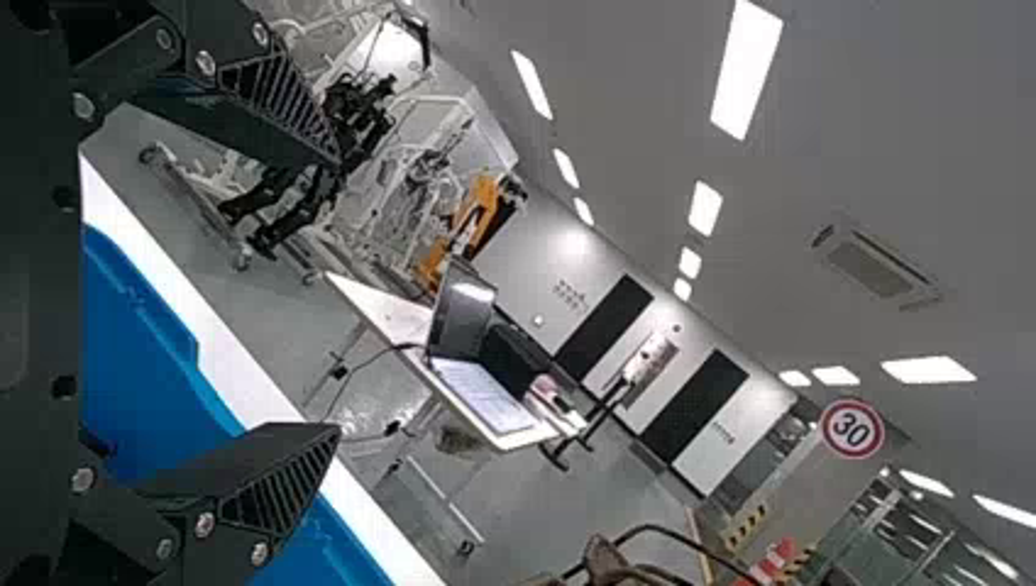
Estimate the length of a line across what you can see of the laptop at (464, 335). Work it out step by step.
Real size: about 36.5 cm
Endpoints: (445, 275), (495, 431)
Apparent size = sqrt((495 - 445)^2 + (431 - 275)^2) = 164 px
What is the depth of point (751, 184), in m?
4.131
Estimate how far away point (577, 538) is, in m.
3.341
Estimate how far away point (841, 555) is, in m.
8.000
